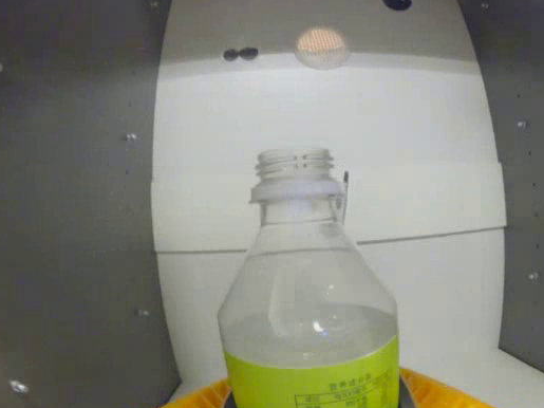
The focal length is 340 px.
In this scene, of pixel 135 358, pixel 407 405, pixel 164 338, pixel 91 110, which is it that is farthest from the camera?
pixel 164 338

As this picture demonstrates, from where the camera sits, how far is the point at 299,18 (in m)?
0.338

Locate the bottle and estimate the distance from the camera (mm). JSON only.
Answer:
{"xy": [312, 381], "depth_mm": 86}

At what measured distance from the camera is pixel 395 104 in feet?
1.064

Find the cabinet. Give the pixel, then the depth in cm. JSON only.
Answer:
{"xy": [59, 233], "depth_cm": 17.8}

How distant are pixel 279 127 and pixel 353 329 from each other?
0.886 ft

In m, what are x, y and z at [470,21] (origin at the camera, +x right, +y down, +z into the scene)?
(0.244, -0.264, 0.314)

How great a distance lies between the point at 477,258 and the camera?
12.21 inches

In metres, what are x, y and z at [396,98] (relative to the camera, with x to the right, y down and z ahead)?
(0.130, -0.127, 0.325)

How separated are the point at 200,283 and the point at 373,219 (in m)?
0.187

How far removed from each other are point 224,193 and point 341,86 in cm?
17.5

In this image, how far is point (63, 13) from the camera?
154mm

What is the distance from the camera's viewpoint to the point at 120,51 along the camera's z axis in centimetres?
24.5

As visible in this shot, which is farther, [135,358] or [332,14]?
[332,14]

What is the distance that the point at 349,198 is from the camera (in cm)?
32.1

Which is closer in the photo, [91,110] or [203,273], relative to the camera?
[91,110]

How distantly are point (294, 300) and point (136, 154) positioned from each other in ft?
0.830

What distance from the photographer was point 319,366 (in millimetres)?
87

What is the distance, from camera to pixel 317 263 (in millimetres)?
103
